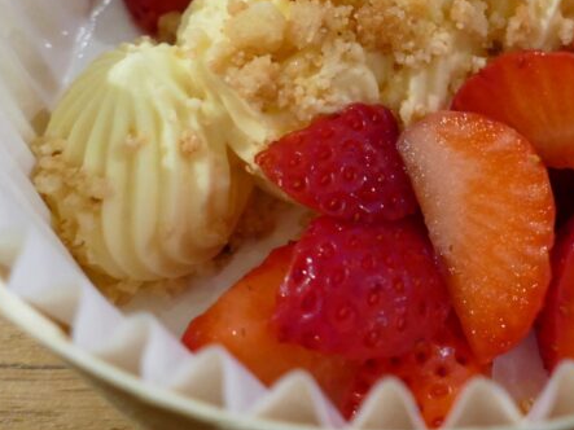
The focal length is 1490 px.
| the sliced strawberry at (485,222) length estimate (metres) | 0.028 |
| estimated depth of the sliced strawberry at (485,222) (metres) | 0.174 |
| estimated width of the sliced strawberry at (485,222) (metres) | 0.015 |
